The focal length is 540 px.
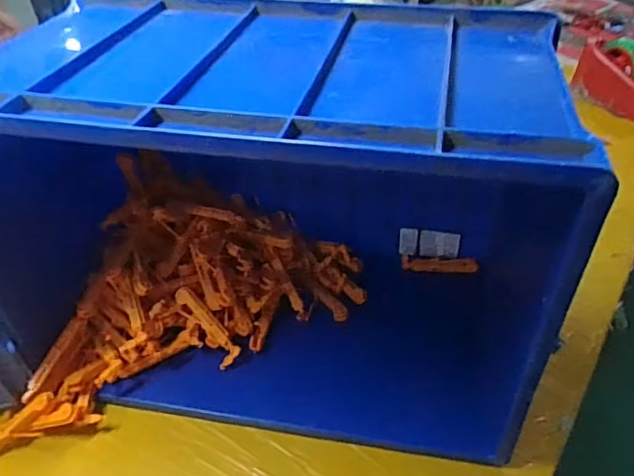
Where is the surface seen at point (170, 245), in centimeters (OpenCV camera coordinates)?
(-17.7, 0.9, 66.2)

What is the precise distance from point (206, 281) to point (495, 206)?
1.211 ft

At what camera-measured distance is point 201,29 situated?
515 mm

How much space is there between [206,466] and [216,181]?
34.7 centimetres

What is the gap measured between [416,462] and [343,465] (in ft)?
0.237

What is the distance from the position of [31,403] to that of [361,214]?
43.2 cm

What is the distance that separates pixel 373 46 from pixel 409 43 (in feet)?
0.117

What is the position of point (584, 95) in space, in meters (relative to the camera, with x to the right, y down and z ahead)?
(0.553, -0.295, 1.077)

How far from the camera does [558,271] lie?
0.359 meters

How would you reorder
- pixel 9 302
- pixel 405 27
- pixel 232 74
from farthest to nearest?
pixel 9 302 → pixel 405 27 → pixel 232 74

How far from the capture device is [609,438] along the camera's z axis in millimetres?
1074

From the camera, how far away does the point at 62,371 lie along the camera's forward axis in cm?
58.6

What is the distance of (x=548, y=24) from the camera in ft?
1.611

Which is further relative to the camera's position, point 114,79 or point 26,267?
point 26,267

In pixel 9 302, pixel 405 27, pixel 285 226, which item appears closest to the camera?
pixel 405 27

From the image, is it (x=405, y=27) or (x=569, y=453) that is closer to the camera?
(x=405, y=27)

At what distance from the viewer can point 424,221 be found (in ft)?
2.312

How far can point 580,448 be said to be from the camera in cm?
115.4

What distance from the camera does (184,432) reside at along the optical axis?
0.572 meters

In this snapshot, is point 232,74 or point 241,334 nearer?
point 232,74

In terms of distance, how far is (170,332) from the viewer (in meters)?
0.629

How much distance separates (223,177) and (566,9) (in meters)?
1.563

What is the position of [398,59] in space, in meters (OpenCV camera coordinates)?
(0.071, -0.156, 0.463)
